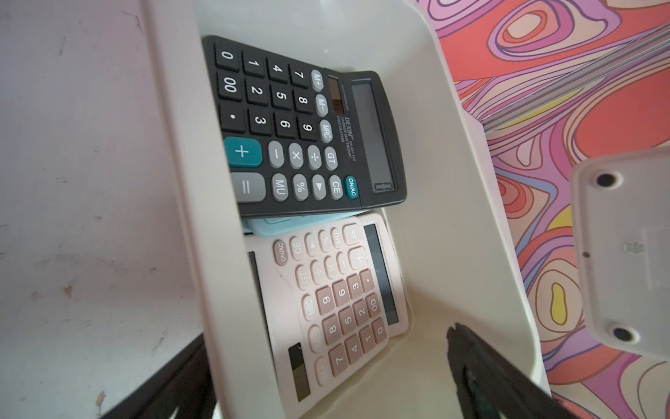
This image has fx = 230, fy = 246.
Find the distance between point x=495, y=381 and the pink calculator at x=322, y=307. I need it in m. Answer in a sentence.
My estimate is 0.146 meters.
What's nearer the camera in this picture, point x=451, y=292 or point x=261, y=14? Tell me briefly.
point x=261, y=14
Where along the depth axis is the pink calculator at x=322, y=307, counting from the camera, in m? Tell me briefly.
0.199 meters or so.
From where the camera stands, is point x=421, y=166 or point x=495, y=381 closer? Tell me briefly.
Point x=495, y=381, I think.
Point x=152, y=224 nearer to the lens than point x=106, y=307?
no
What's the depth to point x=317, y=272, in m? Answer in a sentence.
The depth is 0.202 meters.
